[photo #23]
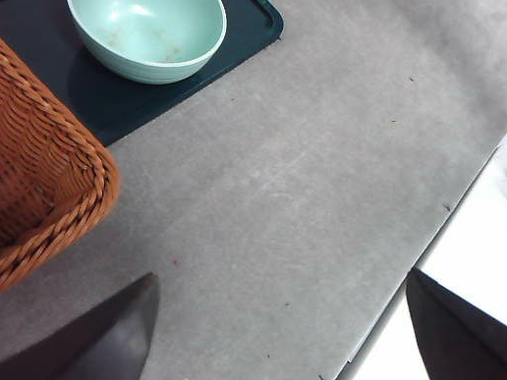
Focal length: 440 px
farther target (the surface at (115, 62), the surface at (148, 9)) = surface at (148, 9)
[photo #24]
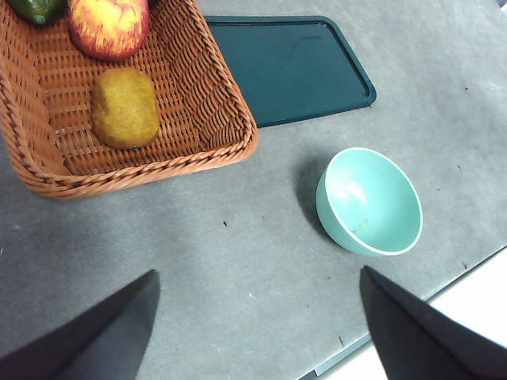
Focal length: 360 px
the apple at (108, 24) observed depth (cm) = 32
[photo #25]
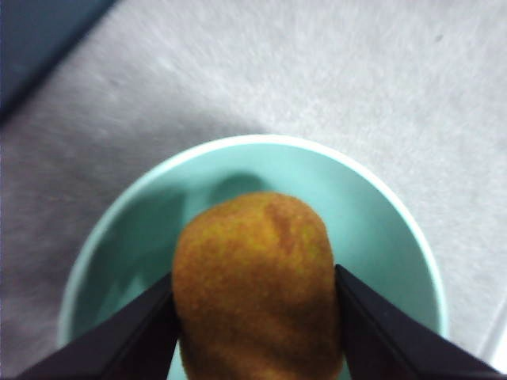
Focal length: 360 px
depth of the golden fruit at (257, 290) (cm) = 10
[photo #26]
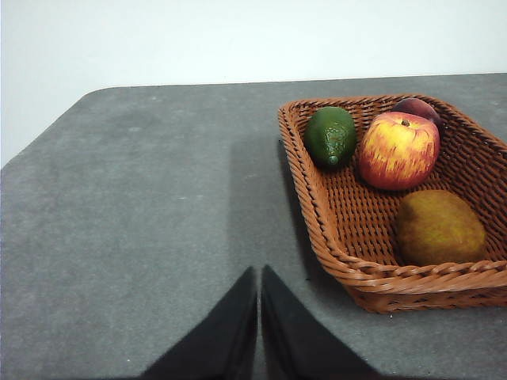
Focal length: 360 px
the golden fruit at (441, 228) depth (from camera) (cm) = 24
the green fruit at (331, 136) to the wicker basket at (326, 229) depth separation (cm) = 14
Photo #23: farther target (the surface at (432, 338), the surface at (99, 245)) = surface at (99, 245)
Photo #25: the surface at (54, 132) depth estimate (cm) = 17
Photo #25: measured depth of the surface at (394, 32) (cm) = 21
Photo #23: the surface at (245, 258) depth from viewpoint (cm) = 36
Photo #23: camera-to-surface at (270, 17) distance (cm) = 47
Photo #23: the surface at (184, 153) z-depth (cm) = 38
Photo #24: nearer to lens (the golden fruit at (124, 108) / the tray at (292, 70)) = golden fruit
